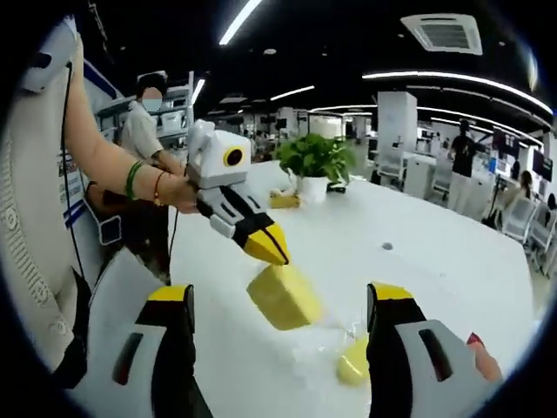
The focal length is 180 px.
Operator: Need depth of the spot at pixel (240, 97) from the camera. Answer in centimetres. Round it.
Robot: 511 cm
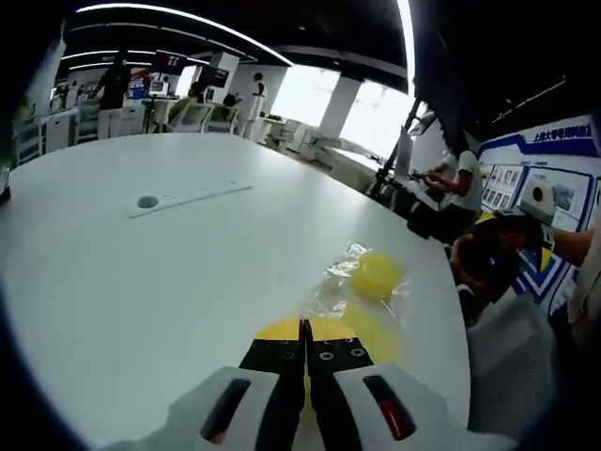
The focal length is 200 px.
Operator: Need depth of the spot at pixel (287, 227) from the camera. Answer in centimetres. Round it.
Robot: 36 cm
